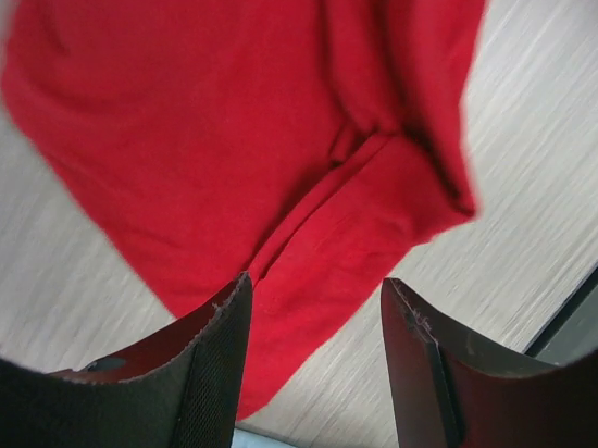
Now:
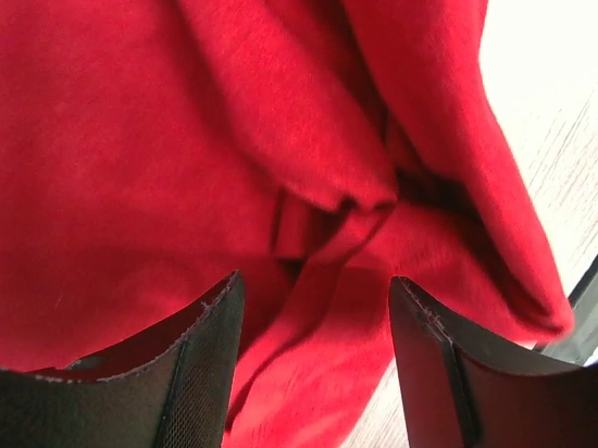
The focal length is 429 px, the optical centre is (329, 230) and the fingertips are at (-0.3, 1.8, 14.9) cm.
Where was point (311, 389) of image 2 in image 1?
[319, 279]
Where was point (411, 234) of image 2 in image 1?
[404, 151]
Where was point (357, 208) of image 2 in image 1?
[377, 132]
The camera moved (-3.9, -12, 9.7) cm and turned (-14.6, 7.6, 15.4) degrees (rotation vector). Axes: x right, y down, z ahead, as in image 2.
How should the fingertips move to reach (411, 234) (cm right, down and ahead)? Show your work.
In image 1: (404, 151)
Lens distortion: small
Corrected for the turn = (404, 151) rotated by (14.6, -7.6, -15.4) degrees = (310, 21)
Parallax in y = 21 − 234 = -213 px
Pixels from centre = 21 − 230 = -209 px
Depth = (focal length × move down − pixels from centre × move ahead) ÷ parallax = (429 × (-12) − (-209) × 9.7) ÷ (-213) = (-5148 − (-2027.3)) ÷ (-213) = -3120.7 ÷ (-213) = 14.7 cm
Right of the camera = (x − centre x) × depth ÷ focal length = (411 − 329) × 14.7 ÷ 429 = 2.8 cm
Down from the camera = (y − centre y) × depth ÷ focal length = (234 − 230) × 14.7 ÷ 429 = 0.1 cm
Offset = (right, down, depth) − fingertips = (2.8, 0.1, 14.7) − (-0.3, 1.8, 14.9) = (3.1, -1.7, -0.2) cm
Is that point where the fingertips would close? maybe
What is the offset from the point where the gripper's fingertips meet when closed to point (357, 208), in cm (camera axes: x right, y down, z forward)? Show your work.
In image 1: (377, 132)
Lens distortion: small
Corrected for the turn = (377, 132) rotated by (14.6, -7.6, -15.4) degrees = (276, 6)
Parallax in y = 6 − 208 = -202 px
Pixels from centre = 6 − 230 = -224 px
Depth = (focal length × move down − pixels from centre × move ahead) ÷ parallax = (429 × (-12) − (-224) × 9.7) ÷ (-202) = (-5148 − (-2172.8)) ÷ (-202) = -2975.2 ÷ (-202) = 14.7 cm
Right of the camera = (x − centre x) × depth ÷ focal length = (357 − 329) × 14.7 ÷ 429 = 1.0 cm
Down from the camera = (y − centre y) × depth ÷ focal length = (208 − 230) × 14.7 ÷ 429 = -0.8 cm
Offset = (right, down, depth) − fingertips = (1.0, -0.8, 14.7) − (-0.3, 1.8, 14.9) = (1.3, -2.6, -0.2) cm
Is that point where the fingertips would close? no
